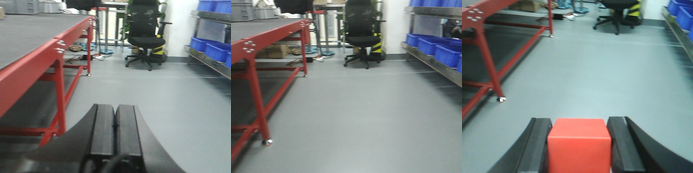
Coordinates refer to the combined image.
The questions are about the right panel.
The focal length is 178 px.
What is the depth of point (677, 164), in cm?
7.0
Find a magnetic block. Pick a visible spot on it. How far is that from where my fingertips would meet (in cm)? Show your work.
Where the fingertips would meet: pixel (577, 124), depth ≈ 12.0 cm
Magnetic block: pixel (579, 146), depth ≈ 9.6 cm
Ahead = object depth - fingertip depth = 9.6 - 12.0 = -2.4 cm
Right of the fingertips ≈ 0.1 cm
Down from the fingertips ≈ 0.5 cm
Straight-line distance = sqrt(ahead^2 + right^2 + down^2) = sqrt((-2.4)^2 + 0.1^2 + 0.5^2) = 2.5 cm
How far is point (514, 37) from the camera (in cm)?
261.4
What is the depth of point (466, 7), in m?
1.107
